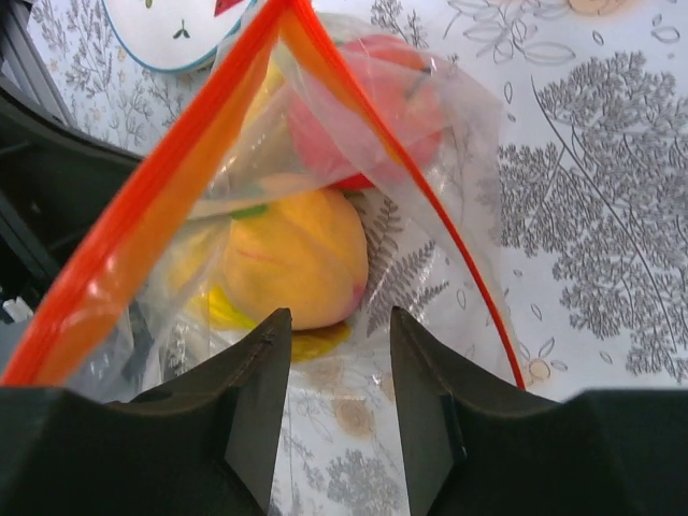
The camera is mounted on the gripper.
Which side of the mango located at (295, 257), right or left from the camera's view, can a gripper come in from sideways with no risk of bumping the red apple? left
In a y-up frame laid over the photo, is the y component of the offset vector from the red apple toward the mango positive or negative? negative
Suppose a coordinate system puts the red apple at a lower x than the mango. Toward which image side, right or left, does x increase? left
